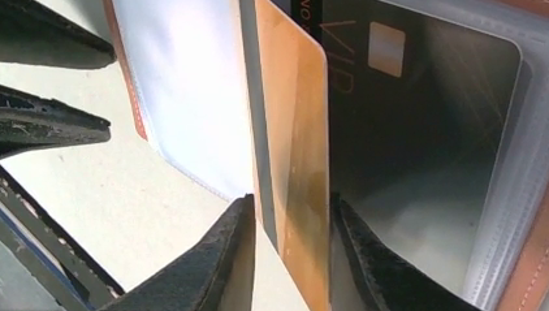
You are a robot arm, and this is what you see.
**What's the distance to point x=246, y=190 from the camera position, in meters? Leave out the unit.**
0.191

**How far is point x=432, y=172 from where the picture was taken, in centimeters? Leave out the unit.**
13.1

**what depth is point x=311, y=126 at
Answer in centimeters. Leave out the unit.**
12.8

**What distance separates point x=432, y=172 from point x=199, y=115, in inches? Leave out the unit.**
3.3

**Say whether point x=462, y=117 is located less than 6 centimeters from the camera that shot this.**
No

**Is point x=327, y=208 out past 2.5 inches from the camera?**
Yes

